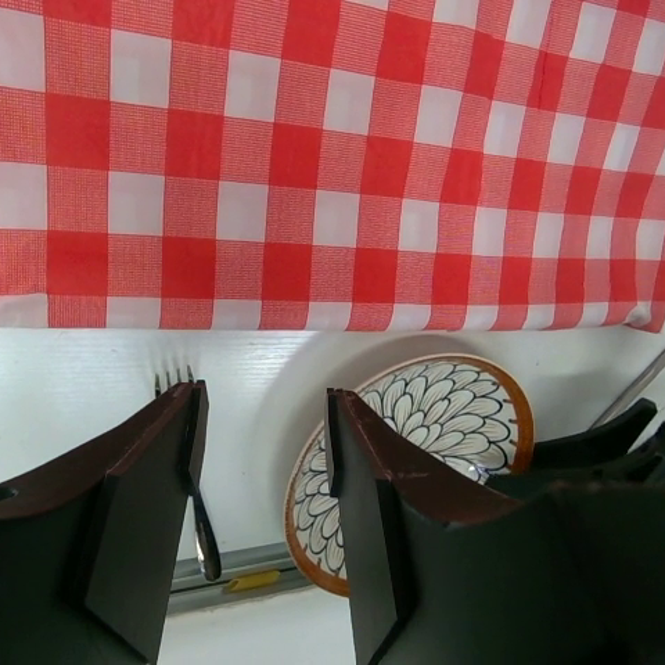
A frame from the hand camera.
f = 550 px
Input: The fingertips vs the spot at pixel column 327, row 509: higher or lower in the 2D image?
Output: higher
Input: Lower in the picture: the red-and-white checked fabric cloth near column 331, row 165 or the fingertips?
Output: the fingertips
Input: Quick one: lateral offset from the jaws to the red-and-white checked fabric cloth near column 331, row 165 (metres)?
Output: right 0.032
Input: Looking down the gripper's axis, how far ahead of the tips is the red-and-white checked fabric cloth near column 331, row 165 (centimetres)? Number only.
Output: 19.1
